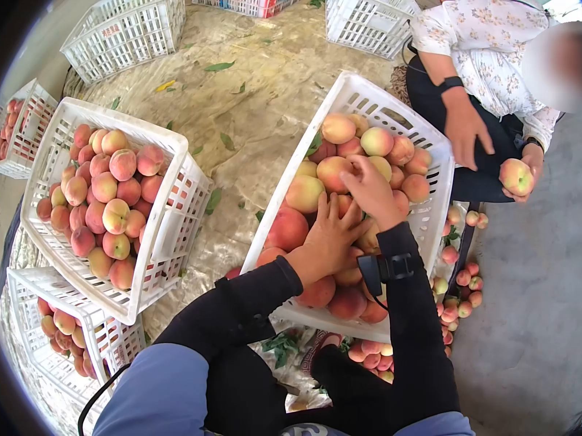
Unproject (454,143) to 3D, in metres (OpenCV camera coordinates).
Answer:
(0.332, -0.154, 0.348)

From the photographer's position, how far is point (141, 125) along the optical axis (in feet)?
1.037

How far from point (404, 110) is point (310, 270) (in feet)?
1.350

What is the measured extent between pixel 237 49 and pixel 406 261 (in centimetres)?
90.7

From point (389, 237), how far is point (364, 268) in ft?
0.204

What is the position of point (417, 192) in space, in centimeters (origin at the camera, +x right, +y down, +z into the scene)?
(29.2, -5.9, 45.8)

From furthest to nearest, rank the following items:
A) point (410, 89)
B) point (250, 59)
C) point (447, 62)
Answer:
point (250, 59), point (410, 89), point (447, 62)

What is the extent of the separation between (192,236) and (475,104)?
869 millimetres

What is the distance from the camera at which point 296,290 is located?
0.989 ft

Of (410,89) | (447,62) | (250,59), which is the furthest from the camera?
(250,59)

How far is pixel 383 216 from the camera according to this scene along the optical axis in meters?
0.323

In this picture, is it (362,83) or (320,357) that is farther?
(320,357)

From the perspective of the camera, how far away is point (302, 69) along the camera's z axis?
708mm

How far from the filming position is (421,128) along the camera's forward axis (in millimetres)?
442

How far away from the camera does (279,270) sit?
296 millimetres

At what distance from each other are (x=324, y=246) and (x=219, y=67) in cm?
73.6

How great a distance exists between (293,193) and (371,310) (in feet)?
0.962

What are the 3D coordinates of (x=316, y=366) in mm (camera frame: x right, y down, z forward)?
(62, 434, 543)

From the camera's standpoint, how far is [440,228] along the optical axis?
41.2cm

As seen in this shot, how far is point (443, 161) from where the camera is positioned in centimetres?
45.7

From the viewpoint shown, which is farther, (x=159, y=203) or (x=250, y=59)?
(x=250, y=59)

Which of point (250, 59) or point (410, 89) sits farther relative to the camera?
point (250, 59)

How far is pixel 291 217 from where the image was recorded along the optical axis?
398 mm
